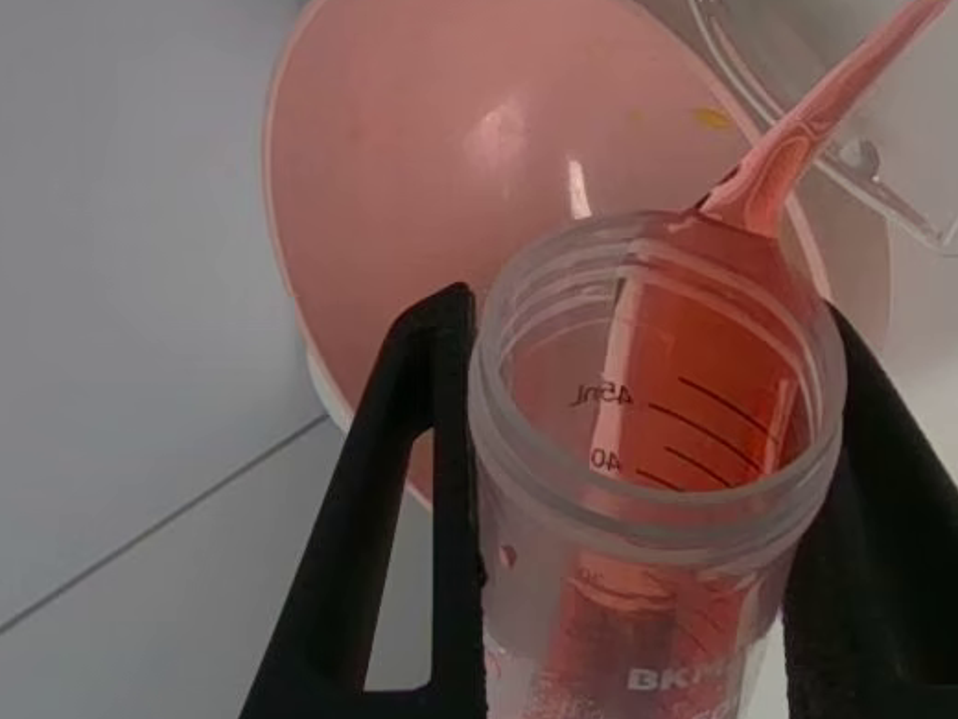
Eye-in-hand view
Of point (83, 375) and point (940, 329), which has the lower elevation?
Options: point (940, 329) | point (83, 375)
point (940, 329)
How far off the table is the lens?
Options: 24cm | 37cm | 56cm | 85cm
24cm
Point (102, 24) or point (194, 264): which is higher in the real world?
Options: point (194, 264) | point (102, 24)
point (102, 24)
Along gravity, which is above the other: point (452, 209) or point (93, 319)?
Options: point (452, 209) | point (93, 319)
point (93, 319)
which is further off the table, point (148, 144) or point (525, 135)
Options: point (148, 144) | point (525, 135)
point (148, 144)
